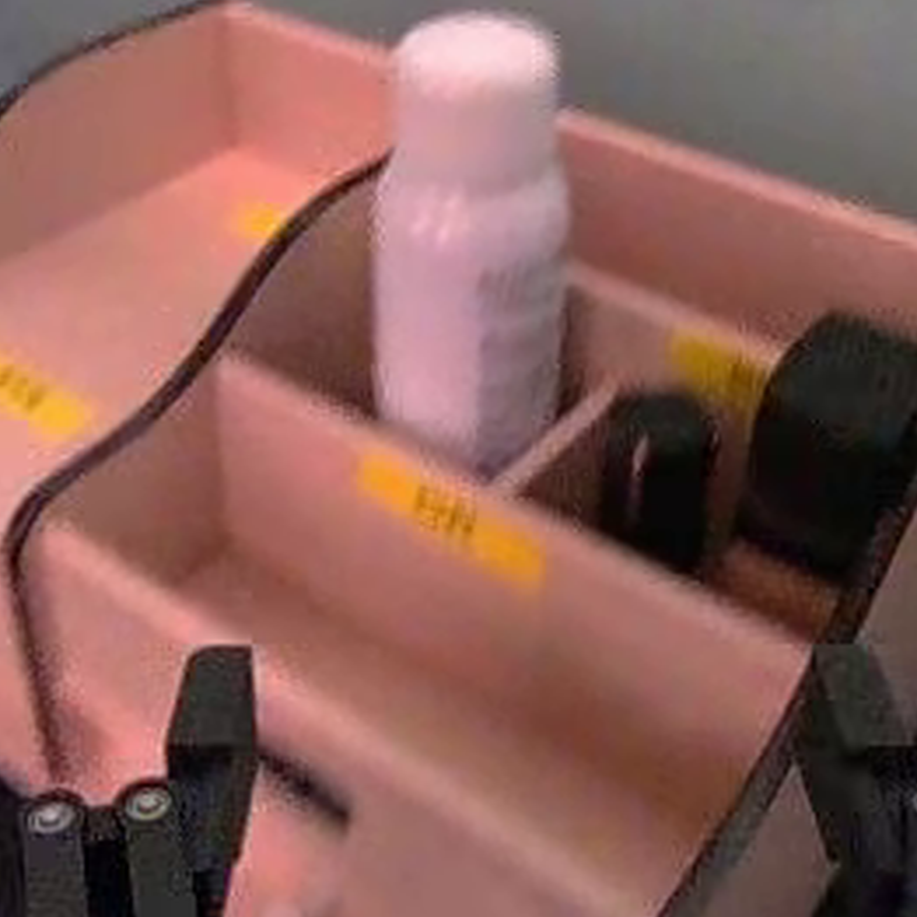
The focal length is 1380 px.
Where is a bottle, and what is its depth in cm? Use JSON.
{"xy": [470, 197], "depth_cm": 29.1}
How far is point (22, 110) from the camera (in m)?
0.40
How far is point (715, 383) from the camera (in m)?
0.32
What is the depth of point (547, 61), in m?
0.29
